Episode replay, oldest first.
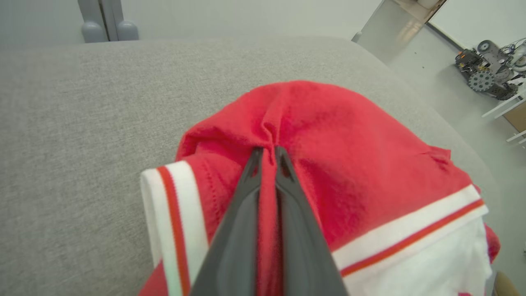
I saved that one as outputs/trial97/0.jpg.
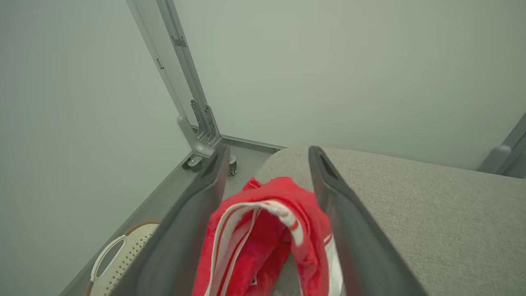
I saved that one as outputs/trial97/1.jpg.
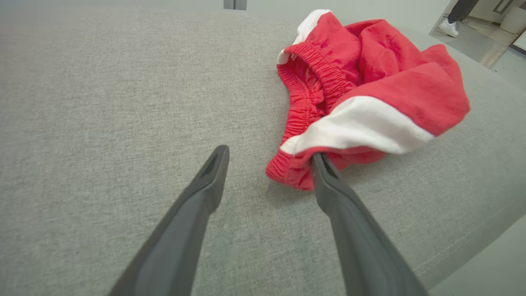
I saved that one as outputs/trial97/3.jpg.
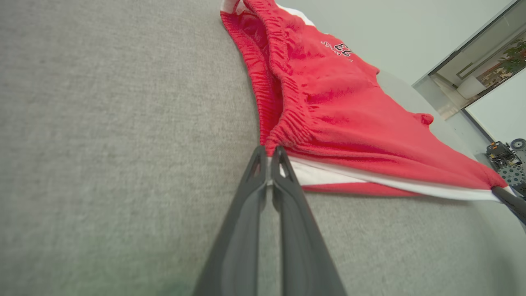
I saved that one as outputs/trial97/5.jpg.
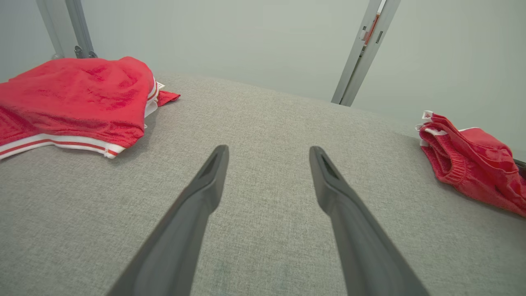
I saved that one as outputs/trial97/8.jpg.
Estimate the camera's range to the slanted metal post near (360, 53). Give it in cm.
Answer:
62.8
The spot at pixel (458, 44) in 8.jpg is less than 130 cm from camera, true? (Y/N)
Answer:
Y
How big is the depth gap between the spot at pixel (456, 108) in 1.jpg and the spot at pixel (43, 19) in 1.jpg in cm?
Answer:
8.3
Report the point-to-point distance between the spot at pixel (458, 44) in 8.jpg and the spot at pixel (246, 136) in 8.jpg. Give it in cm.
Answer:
71.5
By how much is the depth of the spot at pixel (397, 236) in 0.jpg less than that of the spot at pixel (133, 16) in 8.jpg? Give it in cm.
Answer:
58.7
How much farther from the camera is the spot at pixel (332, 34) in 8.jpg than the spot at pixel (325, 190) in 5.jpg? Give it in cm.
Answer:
47.4
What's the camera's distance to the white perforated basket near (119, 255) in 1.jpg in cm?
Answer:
54.4
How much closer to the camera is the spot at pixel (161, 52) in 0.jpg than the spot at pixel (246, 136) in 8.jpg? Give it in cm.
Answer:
5.5
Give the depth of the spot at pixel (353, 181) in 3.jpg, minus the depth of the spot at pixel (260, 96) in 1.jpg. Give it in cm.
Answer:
-54.7
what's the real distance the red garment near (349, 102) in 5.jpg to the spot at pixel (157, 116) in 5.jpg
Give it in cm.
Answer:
15.7
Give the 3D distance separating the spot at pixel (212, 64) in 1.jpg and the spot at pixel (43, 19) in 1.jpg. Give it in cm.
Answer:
43.3
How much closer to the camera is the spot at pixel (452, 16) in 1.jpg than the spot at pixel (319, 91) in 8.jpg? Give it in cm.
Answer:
34.3
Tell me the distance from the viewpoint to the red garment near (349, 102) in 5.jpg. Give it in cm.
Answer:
18.2
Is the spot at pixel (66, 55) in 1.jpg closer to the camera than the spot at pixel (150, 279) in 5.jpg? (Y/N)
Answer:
N
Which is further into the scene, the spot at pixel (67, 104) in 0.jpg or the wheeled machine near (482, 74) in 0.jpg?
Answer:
wheeled machine near (482, 74) in 0.jpg
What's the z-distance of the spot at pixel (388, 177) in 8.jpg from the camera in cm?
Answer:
25.8
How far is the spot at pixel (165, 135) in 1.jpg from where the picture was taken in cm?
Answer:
72.6
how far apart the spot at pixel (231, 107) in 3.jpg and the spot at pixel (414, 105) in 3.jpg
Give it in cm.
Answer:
13.5
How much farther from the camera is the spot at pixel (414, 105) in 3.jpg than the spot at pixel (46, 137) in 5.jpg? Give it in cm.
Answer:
3.7
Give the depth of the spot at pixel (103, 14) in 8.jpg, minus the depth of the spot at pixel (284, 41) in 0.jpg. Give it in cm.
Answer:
33.6
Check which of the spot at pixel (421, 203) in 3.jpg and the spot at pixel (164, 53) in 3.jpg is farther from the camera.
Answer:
spot at pixel (164, 53) in 3.jpg
